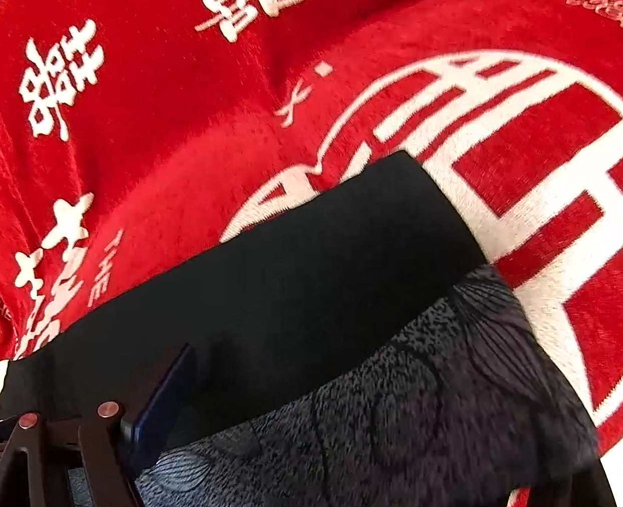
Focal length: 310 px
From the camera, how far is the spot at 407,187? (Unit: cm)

12.4 centimetres

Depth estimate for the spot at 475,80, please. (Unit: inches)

6.6 inches

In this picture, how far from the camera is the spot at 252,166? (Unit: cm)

27.7 centimetres

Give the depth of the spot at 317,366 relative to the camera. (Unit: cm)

11.4 centimetres

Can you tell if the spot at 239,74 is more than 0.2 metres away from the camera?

yes

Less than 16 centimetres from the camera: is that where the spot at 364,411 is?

yes

